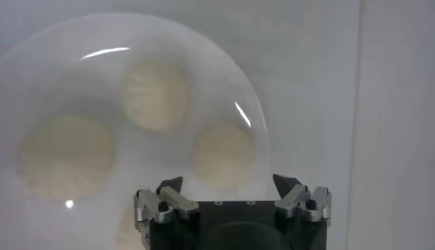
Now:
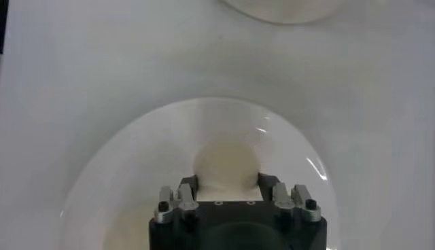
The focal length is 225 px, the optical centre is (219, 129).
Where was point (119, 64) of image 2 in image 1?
out of view
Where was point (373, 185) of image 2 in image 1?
[298, 127]
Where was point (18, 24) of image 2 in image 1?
out of view
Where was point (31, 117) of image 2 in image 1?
out of view
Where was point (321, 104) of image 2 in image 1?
[257, 48]
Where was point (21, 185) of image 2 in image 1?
out of view
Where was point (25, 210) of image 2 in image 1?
out of view
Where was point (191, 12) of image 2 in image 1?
out of view
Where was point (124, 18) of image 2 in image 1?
out of view
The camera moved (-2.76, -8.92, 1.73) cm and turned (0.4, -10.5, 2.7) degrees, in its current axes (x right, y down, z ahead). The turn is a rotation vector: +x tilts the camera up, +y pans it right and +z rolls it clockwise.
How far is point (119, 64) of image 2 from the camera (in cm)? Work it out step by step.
Same point in image 1: out of view, so can't triangulate
Depth ≈ 24.3 cm
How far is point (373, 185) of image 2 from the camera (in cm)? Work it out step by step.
Same point in image 1: (298, 127)
Lens distortion: small
Corrected for the turn = (298, 127) rotated by (-0.4, 10.5, -2.7) degrees = (348, 123)
Disparity in y = 123 − 185 = -62 px
Pixels from centre = 123 − 129 = -6 px
Depth = (focal length × move down − pixels from centre × move ahead) / disparity = (225 × (-8.92) − (-6) × 1.73) / (-62) = (-2007 − (-10.38)) / (-62) = -1996.62 / (-62) = 32.2 cm
